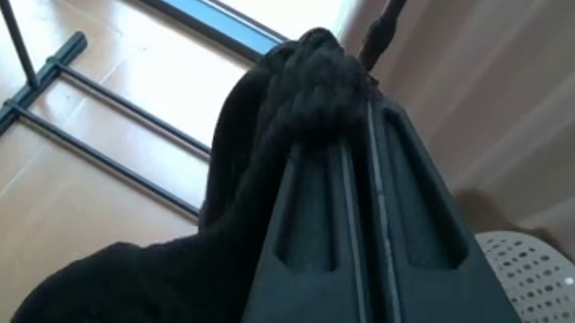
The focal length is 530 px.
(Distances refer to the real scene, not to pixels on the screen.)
Measured point to point, the spot at column 12, row 70 and the spot at column 472, row 163 are 4.0 ft apart.
Along the camera's viewing axis, the spot at column 12, row 70 is 4.7 ft out.
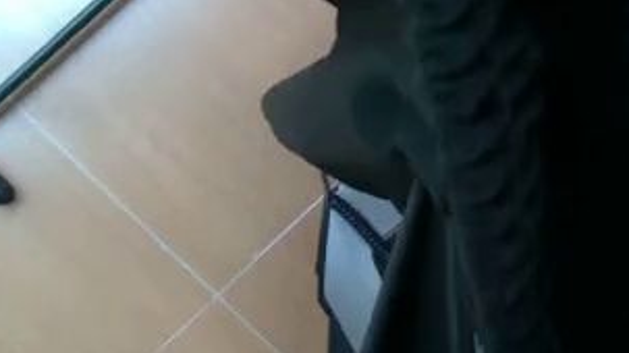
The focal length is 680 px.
Measured point to point, the spot at column 144, row 42 and the spot at column 13, row 127 are 0.8 ft apart.
Along the camera's viewing axis, the spot at column 36, row 246 is 4.1 ft out.
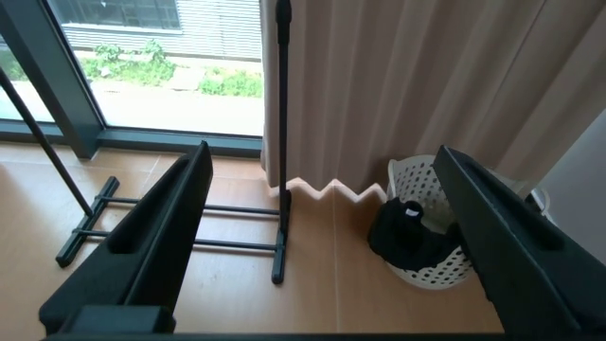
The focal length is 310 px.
Measured point to point, the spot at column 603, row 47 and the spot at column 117, row 170 are 6.1 ft apart.
Along the camera's viewing axis, the spot at column 321, row 271 is 3.7 ft out.
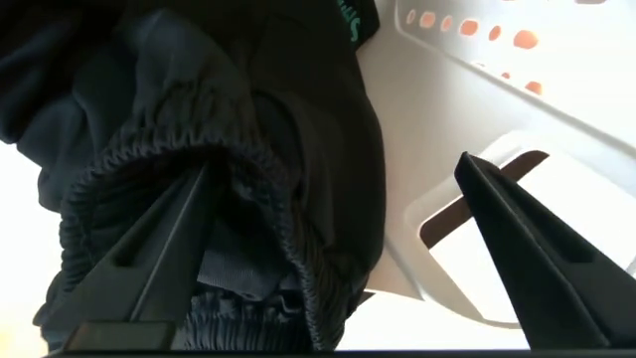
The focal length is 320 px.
Measured point to point, the spot at column 50, row 267 and the spot at column 127, row 54 are 1.8 ft apart.
Along the camera's viewing axis, the spot at column 50, row 267 is 1.7 ft out.
